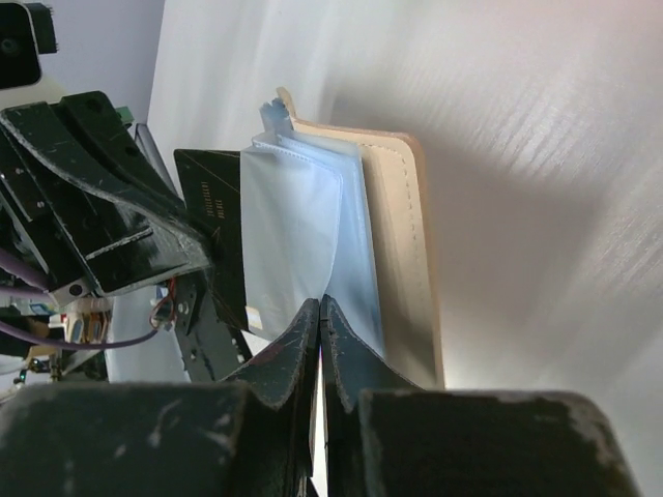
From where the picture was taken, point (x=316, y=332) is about 0.110 meters away.
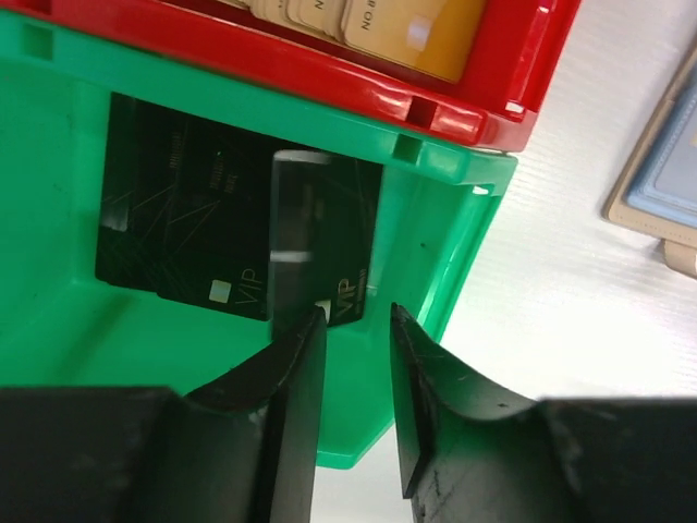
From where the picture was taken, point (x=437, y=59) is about 0.160 meters away.
